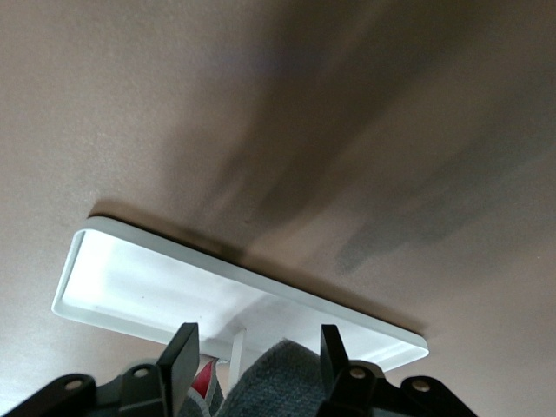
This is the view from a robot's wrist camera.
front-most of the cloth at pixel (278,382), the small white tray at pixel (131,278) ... the cloth
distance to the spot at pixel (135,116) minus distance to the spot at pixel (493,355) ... -0.142 m
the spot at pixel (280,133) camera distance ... 0.123 m
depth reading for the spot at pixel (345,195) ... 0.145 m
